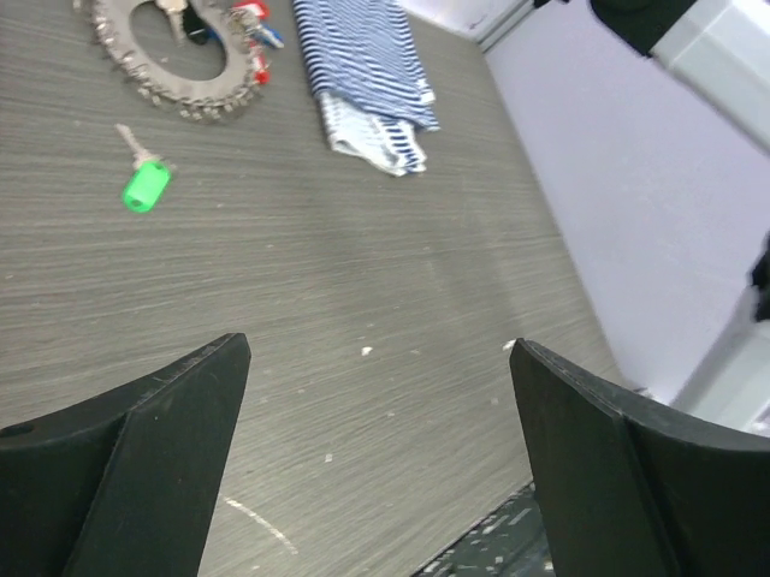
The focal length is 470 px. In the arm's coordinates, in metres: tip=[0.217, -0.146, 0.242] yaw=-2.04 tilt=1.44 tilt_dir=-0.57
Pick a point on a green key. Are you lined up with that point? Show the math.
Green key: at (146, 185)
Going straight down, the gripper lands at: (159, 454)
Error right in the picture ≈ -0.059 m
Error up in the picture ≈ 0.192 m
Picture right, in the arm's axes = (cos(yaw), sin(yaw)) = (cos(-2.04), sin(-2.04)) = (-0.452, -0.892)
Picture up, in the arm's axes = (-sin(yaw), cos(yaw)) = (0.892, -0.452)
Move = error right · picture right + error up · picture up = -0.059 · (-0.452, -0.892) + 0.192 · (0.892, -0.452) = (0.198, -0.034) m
Target = tip + move = (0.217, -0.146) + (0.198, -0.034) = (0.415, -0.180) m
Length of the move = √(0.198² + (-0.034)²) = 0.201 m
Lined up (within 0.02 m)? 0.201 ≥ 0.02, so no
